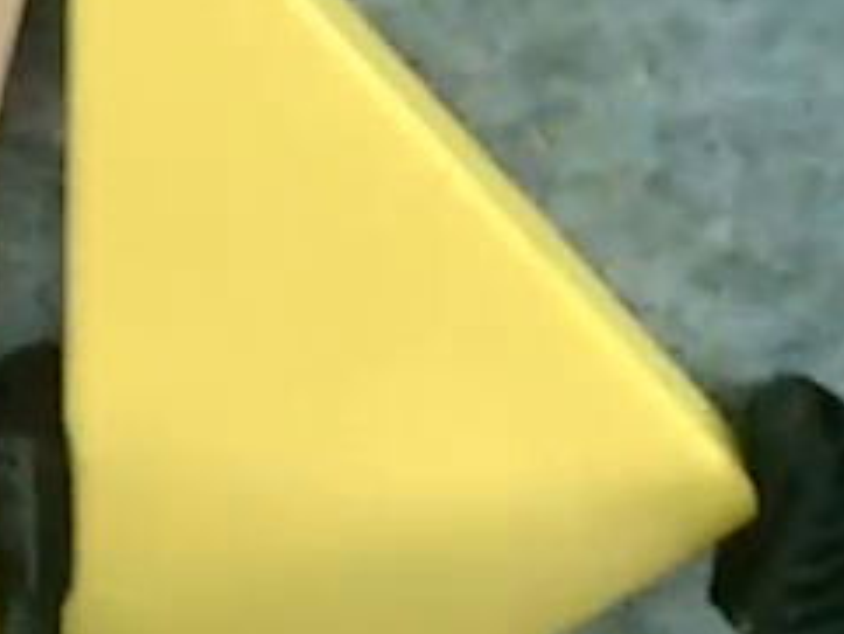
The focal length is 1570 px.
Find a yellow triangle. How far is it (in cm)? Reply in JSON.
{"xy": [379, 443], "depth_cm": 10.3}
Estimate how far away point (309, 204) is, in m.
0.097
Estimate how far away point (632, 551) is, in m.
0.105
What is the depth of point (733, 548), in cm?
10.7
